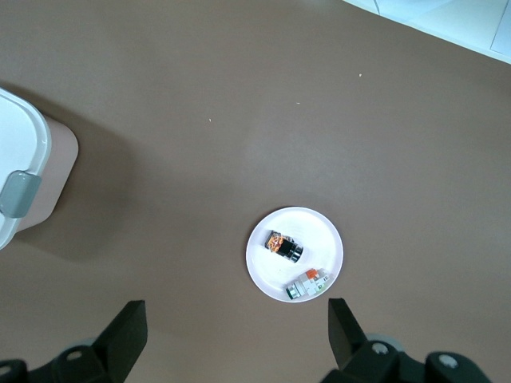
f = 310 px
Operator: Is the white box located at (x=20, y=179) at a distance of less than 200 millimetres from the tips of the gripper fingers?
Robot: No
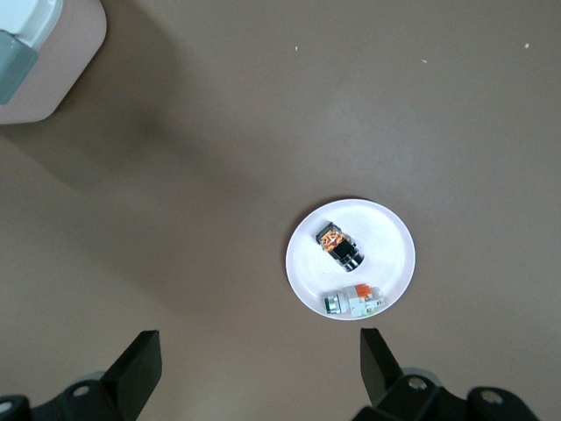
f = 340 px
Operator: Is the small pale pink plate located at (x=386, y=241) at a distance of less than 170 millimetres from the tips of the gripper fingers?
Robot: No
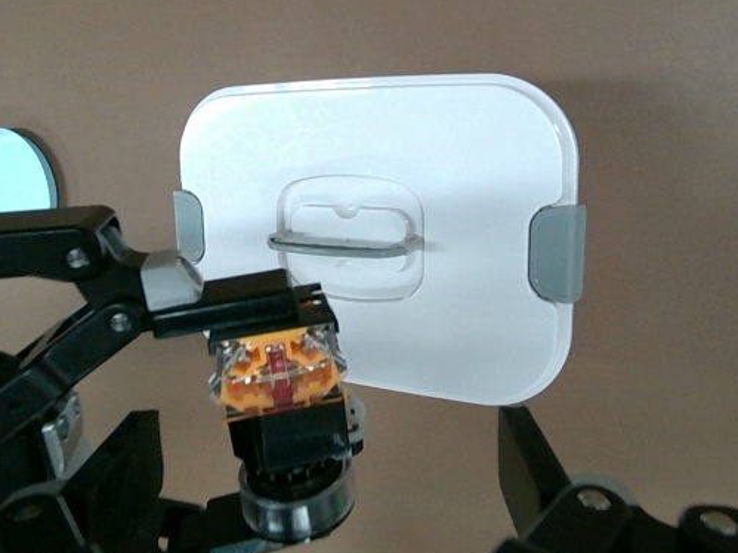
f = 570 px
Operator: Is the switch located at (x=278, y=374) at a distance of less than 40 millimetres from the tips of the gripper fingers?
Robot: No
